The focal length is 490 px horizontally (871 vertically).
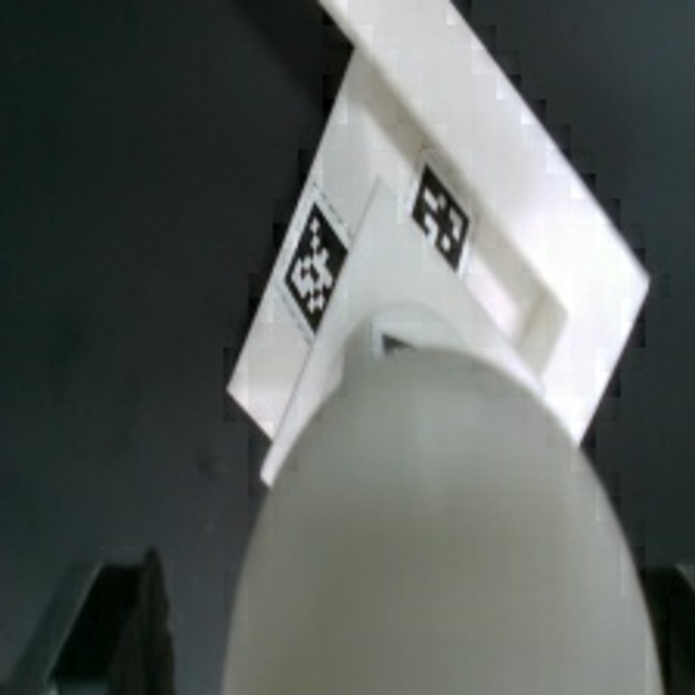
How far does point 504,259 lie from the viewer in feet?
0.593

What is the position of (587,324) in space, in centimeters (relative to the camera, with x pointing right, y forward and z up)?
(8.0, 16.8, 0.3)

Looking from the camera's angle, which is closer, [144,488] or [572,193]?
[572,193]

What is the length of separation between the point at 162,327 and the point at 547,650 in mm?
163

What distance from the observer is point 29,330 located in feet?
0.625

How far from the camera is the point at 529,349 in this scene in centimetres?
18.3

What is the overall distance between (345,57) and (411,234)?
2.79 inches

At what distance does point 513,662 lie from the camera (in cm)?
6.6

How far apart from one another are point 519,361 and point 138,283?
0.141 m

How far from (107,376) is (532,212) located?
0.162m

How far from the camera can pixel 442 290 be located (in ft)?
0.424

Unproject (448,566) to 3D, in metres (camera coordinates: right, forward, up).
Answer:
(0.013, 0.068, -0.018)

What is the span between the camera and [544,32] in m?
0.181

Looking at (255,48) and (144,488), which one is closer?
(255,48)

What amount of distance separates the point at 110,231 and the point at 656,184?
0.209m

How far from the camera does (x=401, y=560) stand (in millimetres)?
68

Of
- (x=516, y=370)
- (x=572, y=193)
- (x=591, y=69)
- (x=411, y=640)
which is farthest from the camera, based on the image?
(x=591, y=69)

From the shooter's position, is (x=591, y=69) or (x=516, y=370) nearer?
(x=516, y=370)

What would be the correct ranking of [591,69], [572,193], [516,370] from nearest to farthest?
1. [516,370]
2. [572,193]
3. [591,69]

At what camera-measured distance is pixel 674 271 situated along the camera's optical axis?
195 millimetres

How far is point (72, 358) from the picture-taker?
0.193 m

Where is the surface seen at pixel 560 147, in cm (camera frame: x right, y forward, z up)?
(7.9, 18.7, 4.2)

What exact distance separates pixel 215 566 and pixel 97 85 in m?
0.115
